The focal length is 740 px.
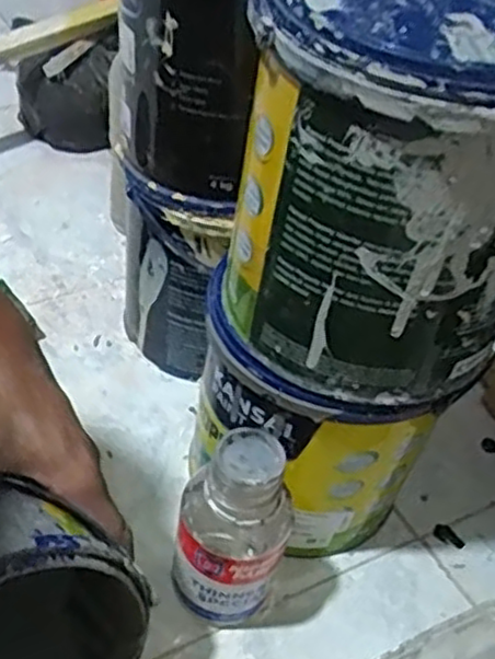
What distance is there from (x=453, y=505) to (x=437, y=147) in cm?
39.9

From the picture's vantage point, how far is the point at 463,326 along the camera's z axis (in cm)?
42.1

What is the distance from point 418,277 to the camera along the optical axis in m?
0.385

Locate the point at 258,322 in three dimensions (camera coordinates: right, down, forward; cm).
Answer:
(0.5, -0.3, 45.5)

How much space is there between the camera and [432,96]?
0.320 m

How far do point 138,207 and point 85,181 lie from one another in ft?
1.217

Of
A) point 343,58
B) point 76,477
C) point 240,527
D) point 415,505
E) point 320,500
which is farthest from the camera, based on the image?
point 415,505

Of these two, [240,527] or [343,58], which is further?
[240,527]

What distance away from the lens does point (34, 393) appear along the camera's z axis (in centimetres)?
36.6

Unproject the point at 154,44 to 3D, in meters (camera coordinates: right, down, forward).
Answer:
(-0.065, -0.188, 0.512)

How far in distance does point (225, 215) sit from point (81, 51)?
49.9 centimetres

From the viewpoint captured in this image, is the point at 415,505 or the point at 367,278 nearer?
the point at 367,278

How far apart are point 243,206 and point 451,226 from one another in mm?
123

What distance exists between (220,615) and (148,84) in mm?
383

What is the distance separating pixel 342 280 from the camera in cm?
39.6

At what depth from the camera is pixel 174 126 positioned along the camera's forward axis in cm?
54.7

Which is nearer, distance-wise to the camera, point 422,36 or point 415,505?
point 422,36

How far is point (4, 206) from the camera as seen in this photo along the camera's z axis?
2.856 feet

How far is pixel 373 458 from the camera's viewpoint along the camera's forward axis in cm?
50.3

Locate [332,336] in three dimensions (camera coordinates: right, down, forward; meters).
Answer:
(0.045, 0.006, 0.425)

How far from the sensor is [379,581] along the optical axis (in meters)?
0.587

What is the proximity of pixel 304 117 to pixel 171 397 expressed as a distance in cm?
37.7

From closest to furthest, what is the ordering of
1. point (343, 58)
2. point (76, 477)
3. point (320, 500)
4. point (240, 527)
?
point (343, 58) → point (76, 477) → point (240, 527) → point (320, 500)
